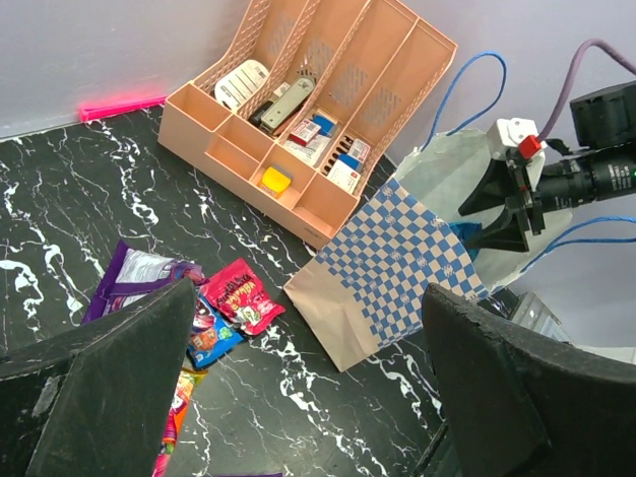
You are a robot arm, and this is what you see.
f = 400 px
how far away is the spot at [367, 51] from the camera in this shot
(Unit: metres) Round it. 0.73
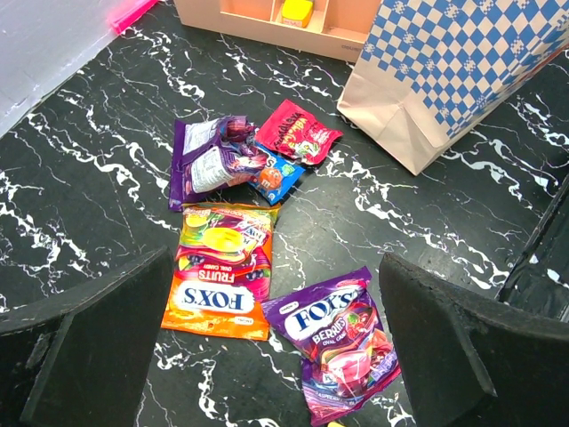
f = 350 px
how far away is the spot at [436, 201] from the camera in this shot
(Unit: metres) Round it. 0.48
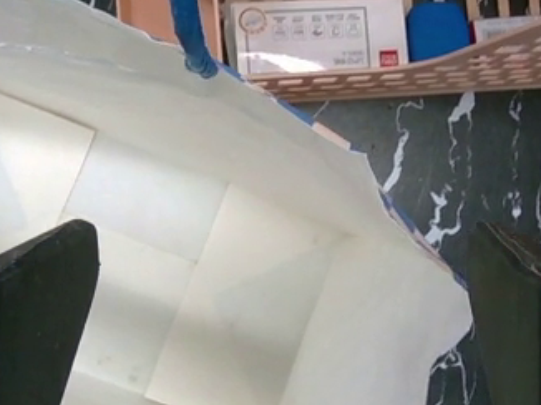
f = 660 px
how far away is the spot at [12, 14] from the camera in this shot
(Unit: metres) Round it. 0.19
